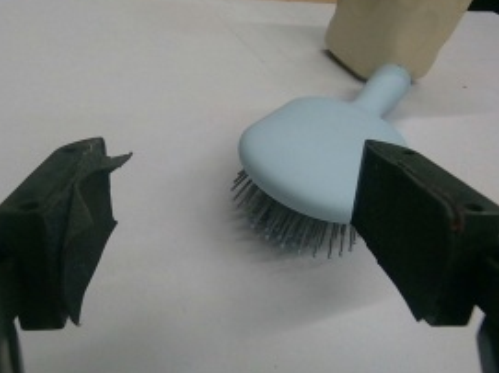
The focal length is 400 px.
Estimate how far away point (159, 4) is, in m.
0.391
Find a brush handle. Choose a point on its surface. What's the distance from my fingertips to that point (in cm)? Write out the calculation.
Where the fingertips would meet: pixel (231, 175), depth: about 10.8 cm
Brush handle: pixel (383, 92), depth: about 27.4 cm
Forward = object depth - fingertip depth = 27.4 - 10.8 = 16.6 cm
Right of the fingertips: about 11.2 cm
Down from the fingertips: about -6.5 cm
Straight-line distance = sqrt(forward^2 + right^2 + down^2) = sqrt(16.6^2 + 11.2^2 + (-6.5)^2) = 21.1 cm
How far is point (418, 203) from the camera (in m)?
0.086
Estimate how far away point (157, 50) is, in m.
0.315
